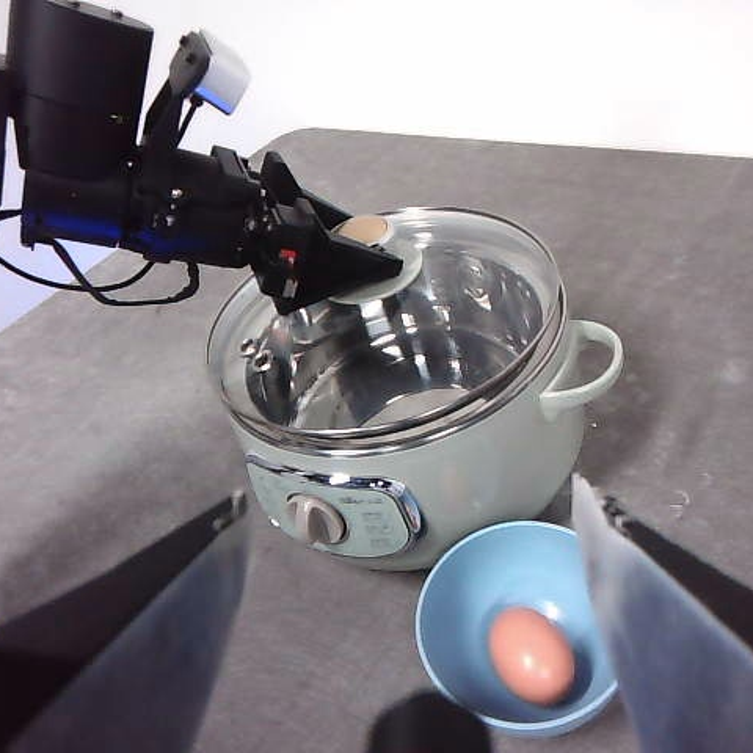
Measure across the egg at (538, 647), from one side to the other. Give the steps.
Actual size: about 4.3 cm
Edges: (503, 682), (558, 628)
Apparent size = sqrt((558 - 503)^2 + (682 - 628)^2) = 77 px
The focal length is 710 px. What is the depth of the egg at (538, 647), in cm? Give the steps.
Depth = focal length * actual size / apparent size = 710 * 4.3 / 77 = 39.6 cm
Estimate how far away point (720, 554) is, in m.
0.444
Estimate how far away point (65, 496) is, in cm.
60.4
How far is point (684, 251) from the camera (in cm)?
67.6
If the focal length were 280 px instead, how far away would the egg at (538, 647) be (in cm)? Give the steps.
Depth = focal length * actual size / apparent size = 280 * 4.3 / 77 = 15.6 cm
